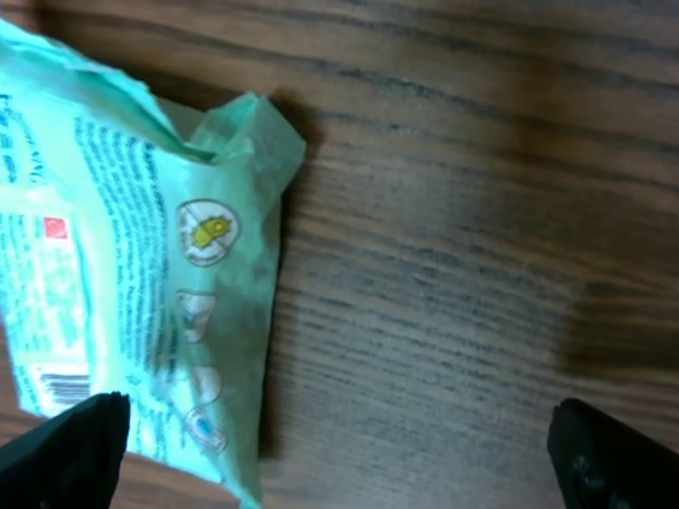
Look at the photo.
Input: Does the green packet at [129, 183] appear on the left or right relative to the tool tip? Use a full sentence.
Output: With respect to the fingers, the green packet at [129, 183] is located on the left.
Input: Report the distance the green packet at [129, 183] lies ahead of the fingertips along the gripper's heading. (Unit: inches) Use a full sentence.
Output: Depth-wise, along the approach, the green packet at [129, 183] lies in front of the fingers by 0.3 inches.
